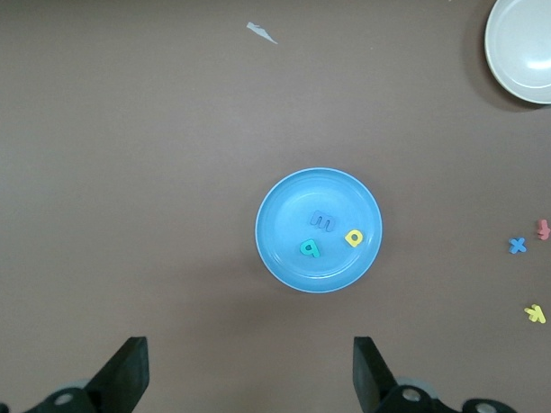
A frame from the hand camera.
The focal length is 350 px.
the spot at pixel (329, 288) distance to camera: 54.9 cm
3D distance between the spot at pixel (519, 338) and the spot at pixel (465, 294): 12.4 cm
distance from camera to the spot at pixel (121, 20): 53.6 cm
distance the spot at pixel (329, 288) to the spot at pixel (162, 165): 32.9 cm
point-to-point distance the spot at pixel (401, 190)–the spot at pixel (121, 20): 51.1 cm
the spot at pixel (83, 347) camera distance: 57.4 cm
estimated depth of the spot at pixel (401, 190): 56.2 cm
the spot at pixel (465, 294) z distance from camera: 57.7 cm
